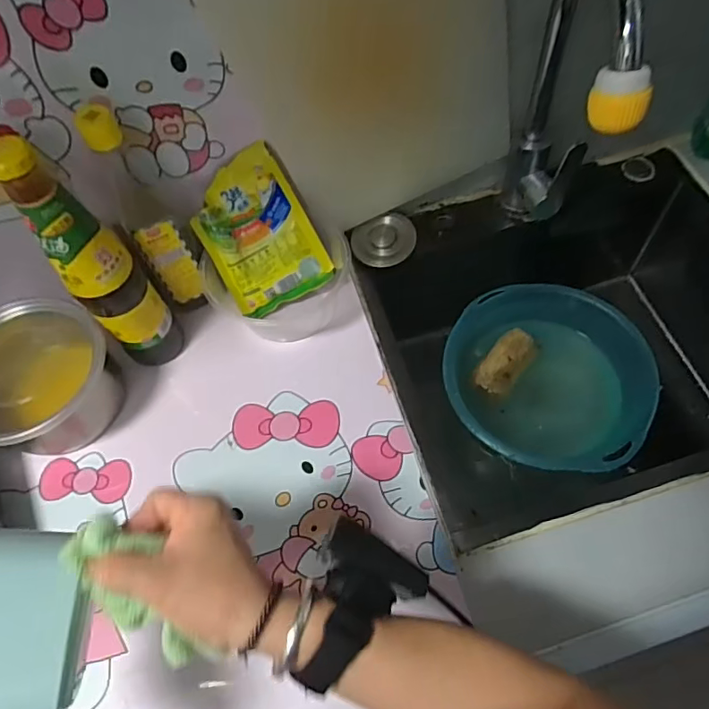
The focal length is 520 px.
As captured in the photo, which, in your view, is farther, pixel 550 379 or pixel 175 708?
pixel 550 379

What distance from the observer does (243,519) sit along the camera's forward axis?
52.0cm

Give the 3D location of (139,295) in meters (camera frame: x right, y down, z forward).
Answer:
(-0.215, -0.054, 0.545)

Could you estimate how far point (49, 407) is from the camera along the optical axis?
0.542 m

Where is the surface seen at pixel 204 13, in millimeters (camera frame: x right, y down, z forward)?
(-125, -284, 476)

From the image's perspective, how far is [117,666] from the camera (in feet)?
1.515

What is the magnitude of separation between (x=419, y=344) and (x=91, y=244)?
1.480 ft

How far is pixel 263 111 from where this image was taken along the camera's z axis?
0.550 m

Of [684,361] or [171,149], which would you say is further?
[684,361]

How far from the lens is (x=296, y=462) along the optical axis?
0.547 metres

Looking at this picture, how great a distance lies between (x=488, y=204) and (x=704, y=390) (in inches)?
15.84

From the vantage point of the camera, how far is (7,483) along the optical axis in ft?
1.819

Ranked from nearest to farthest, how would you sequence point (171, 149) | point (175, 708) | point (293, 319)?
point (175, 708)
point (171, 149)
point (293, 319)

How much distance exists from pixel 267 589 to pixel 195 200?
455mm

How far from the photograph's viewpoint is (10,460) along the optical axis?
0.567m

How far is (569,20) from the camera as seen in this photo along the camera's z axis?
507 millimetres

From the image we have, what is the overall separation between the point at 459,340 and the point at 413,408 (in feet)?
0.448

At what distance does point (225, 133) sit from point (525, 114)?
328mm

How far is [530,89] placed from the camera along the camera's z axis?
0.576 metres

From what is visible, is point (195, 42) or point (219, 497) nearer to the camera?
point (219, 497)

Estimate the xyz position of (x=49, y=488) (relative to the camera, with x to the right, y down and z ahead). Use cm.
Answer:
(-32.0, 14.6, 55.6)

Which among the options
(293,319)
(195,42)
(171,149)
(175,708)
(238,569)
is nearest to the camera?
(238,569)

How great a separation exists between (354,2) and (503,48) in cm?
16.4
